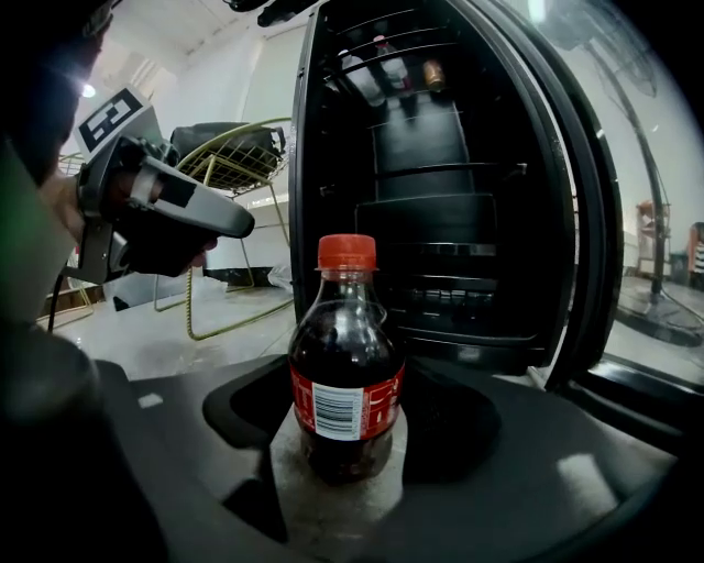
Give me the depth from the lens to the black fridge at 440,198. The depth is 29.6 cm.
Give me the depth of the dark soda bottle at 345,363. The depth is 6.2 cm.
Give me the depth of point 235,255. The depth is 78.8 cm.
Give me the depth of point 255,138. The depth is 36.5 cm.
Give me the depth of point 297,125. The depth is 22.2 cm.
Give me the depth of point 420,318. The depth is 22.3 cm.
